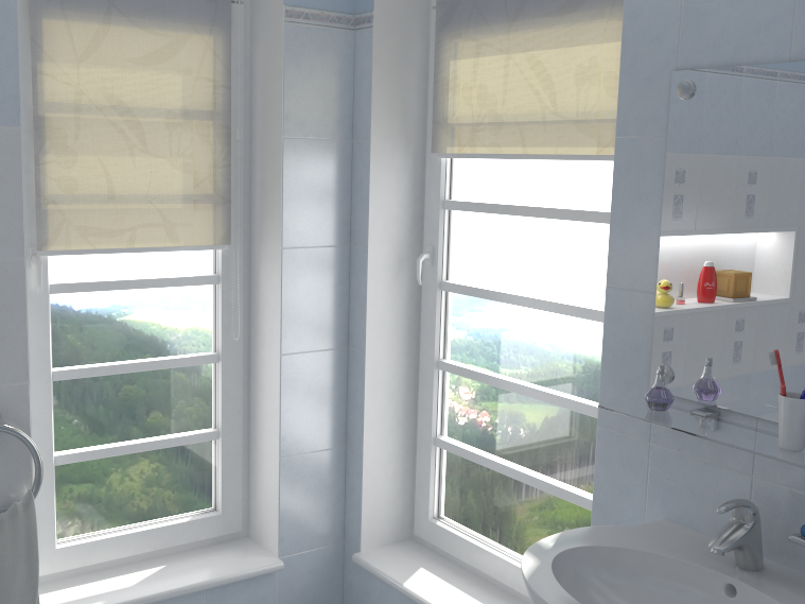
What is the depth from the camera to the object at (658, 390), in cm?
194.3
